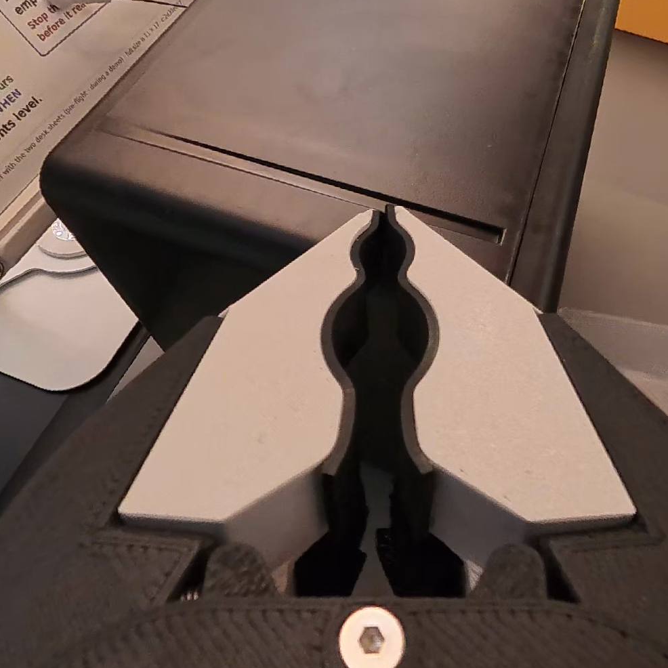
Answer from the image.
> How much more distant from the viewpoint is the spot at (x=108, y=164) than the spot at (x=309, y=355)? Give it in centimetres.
Approx. 8.1cm.
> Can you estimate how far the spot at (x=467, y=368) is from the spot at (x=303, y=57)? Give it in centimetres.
Approx. 15.0cm.
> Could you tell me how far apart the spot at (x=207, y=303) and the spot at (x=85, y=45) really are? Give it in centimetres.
Approx. 16.8cm.
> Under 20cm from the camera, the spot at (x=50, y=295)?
No.
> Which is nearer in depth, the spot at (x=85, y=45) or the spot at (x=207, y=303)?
The spot at (x=207, y=303).
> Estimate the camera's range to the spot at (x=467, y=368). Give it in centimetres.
Approx. 8.5cm.
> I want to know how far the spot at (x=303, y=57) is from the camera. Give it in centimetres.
Approx. 18.7cm.
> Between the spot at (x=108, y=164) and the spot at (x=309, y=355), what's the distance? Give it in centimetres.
Approx. 11.8cm.
